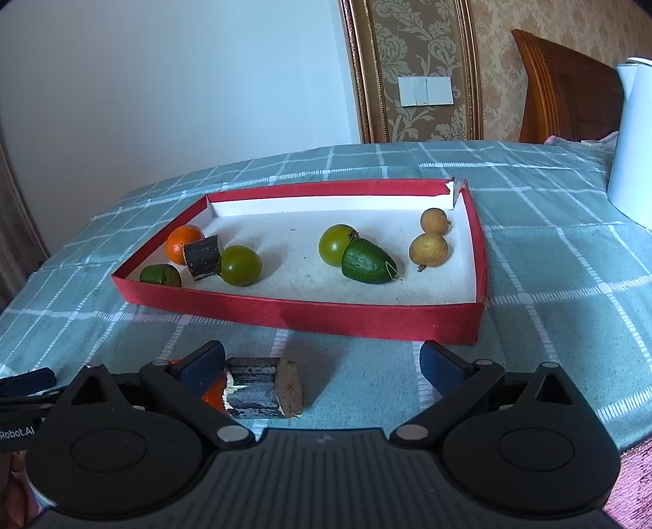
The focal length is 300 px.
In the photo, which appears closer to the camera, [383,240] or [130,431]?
[130,431]

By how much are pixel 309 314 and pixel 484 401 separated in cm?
12.3

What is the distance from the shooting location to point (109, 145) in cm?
71.6

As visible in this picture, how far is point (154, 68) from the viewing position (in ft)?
2.05

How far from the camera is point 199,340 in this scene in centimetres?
20.7

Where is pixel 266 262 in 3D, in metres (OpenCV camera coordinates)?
(-0.052, -0.008, 0.275)

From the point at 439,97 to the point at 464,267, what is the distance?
0.74 m

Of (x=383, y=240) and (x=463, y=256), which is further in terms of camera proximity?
(x=383, y=240)

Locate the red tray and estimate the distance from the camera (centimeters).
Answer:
[309, 315], 18.1 centimeters

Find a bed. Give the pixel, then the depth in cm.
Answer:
[550,260], 21.4 cm

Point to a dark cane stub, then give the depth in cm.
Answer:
[262,386], 13.5 cm

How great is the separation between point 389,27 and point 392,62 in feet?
0.35

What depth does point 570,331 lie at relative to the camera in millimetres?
153

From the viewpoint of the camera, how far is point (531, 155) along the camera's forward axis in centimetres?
45.1

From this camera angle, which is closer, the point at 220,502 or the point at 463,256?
the point at 220,502

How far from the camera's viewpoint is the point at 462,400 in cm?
6.7

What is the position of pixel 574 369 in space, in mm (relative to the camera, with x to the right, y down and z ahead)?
(153, 60, 131)

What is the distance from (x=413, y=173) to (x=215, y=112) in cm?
62.9

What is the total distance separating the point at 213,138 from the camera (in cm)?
78.5

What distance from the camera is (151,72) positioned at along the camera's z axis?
2.069 feet
